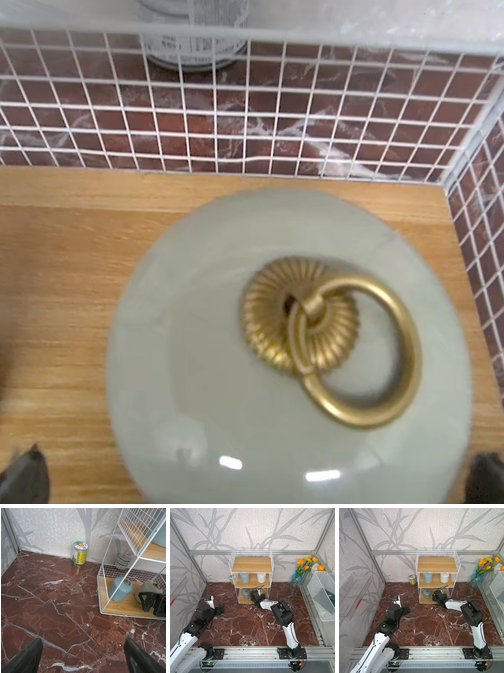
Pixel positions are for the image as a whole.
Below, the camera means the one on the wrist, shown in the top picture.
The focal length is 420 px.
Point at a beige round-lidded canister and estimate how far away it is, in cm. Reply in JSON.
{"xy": [285, 390], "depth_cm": 7.2}
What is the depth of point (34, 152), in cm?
22.3
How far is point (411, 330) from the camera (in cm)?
7.7
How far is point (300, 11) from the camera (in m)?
0.307
